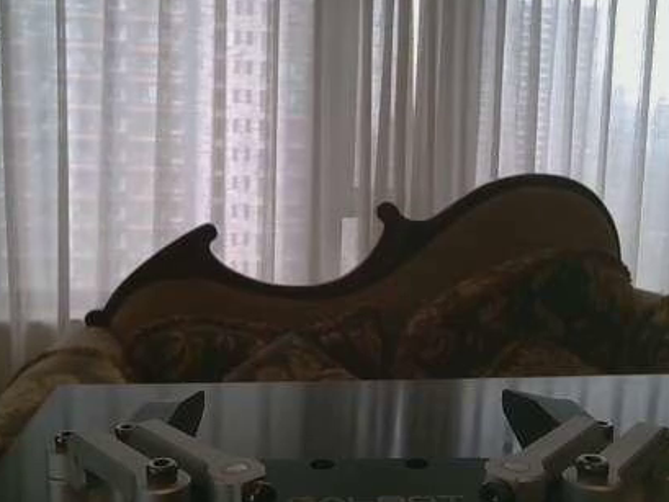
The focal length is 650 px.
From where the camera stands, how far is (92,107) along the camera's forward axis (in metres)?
2.335

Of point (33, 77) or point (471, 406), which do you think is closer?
point (471, 406)

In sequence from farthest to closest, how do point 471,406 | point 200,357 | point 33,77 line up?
point 33,77 > point 200,357 > point 471,406

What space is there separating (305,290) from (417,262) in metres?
0.360

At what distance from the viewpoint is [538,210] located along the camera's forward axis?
6.666 feet

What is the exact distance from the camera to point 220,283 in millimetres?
1896

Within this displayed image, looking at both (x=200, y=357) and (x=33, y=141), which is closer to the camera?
(x=200, y=357)

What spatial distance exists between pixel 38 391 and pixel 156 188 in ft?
4.138

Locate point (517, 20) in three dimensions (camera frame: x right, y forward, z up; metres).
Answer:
(0.749, 2.657, 0.946)

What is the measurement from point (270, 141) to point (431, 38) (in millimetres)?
769

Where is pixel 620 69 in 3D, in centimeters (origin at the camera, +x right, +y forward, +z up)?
(121.2, 275.2, 77.0)

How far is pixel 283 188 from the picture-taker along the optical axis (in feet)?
8.219

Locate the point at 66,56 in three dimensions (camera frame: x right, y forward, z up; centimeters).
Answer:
(-96.9, 230.1, 70.3)

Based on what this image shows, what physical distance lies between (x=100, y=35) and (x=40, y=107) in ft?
1.118

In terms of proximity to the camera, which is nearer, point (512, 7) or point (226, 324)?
point (226, 324)

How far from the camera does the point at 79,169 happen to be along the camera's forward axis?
2345 mm

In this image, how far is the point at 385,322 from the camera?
1.822m

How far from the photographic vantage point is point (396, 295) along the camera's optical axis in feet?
6.390

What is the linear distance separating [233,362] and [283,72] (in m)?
1.268

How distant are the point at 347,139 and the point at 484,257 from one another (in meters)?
0.832

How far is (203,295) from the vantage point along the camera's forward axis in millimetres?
1859

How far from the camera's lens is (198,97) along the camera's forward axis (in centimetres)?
240.7

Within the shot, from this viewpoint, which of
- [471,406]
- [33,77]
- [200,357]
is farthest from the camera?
[33,77]
